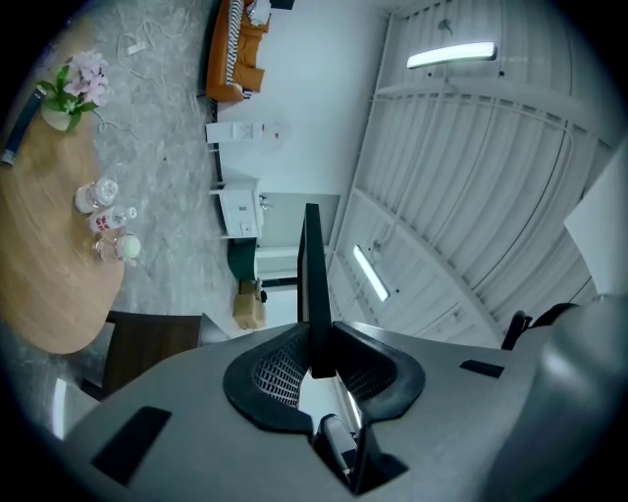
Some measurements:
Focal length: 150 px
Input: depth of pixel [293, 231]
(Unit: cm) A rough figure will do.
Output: Approx. 378 cm
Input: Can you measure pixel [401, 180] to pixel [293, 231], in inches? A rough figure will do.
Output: Approx. 106 in
